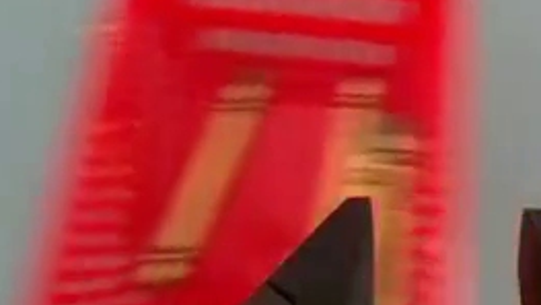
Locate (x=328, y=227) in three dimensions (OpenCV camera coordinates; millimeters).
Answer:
(8, 10, 94)

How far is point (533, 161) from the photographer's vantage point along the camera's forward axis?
252 millimetres

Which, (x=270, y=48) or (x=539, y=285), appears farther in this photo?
(x=270, y=48)

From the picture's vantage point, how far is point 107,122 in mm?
222

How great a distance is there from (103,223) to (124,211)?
1.3 cm

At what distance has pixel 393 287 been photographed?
9.00 inches

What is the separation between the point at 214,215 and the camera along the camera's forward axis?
25.4 cm

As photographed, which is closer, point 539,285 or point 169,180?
point 539,285

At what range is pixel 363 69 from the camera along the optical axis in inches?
10.19

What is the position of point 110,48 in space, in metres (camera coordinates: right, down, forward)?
(-0.050, -0.033, 0.224)

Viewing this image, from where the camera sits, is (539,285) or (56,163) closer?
(539,285)

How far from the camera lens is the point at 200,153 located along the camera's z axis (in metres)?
0.257

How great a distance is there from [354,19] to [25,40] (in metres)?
0.138

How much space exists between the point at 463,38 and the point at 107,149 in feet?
0.493

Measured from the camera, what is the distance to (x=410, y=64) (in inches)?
9.67

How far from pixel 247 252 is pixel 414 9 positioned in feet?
0.347

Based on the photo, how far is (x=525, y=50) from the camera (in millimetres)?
271

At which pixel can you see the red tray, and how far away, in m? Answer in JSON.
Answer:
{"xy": [268, 172], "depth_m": 0.260}
